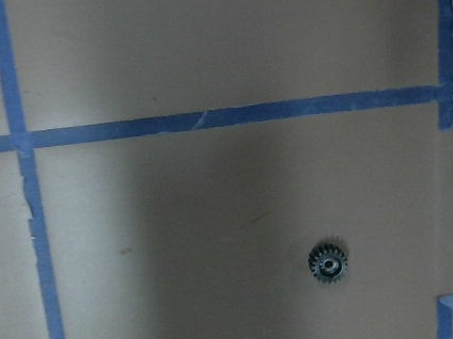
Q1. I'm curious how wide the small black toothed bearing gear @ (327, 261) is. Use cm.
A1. 2.2 cm

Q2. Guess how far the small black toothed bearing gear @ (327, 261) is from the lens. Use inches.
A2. 11.8 in

